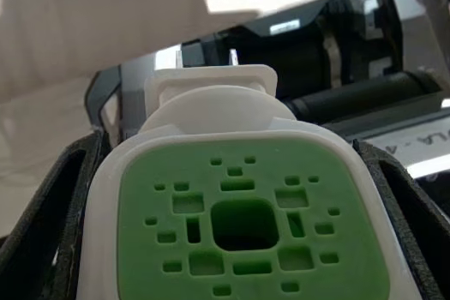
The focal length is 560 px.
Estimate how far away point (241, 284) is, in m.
0.072
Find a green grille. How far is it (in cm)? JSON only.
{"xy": [251, 264], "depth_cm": 7.5}
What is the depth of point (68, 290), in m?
0.081
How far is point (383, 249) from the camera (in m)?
0.075
